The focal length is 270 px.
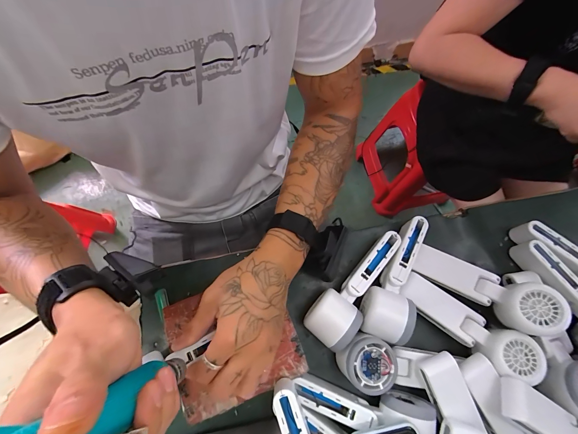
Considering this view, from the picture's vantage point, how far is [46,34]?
183mm

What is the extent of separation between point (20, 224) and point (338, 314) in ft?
1.175

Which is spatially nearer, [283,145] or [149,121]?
[149,121]

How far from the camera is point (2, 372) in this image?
338 mm

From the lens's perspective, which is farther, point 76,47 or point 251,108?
point 251,108

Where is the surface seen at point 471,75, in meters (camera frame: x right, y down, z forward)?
(0.288, -0.223, 0.422)

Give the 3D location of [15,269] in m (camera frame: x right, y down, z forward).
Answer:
(-0.254, 0.048, 0.248)

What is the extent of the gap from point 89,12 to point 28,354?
1.344ft

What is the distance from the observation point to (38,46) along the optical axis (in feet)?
0.615

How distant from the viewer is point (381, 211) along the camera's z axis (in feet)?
3.693

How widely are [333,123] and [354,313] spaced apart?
23.8 centimetres

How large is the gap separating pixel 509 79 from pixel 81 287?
22.90 inches

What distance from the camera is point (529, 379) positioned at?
0.943ft

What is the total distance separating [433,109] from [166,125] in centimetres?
63.0

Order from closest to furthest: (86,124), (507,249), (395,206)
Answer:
(86,124) < (507,249) < (395,206)

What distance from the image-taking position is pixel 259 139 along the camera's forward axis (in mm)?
391

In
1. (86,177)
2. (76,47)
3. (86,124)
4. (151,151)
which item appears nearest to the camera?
(76,47)

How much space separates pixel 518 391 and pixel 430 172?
0.561m

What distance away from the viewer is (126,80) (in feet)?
0.746

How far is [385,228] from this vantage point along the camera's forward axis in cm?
39.1

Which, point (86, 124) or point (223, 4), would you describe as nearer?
point (223, 4)

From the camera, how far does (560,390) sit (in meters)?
0.295

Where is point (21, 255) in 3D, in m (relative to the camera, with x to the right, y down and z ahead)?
(-0.256, 0.036, 0.255)
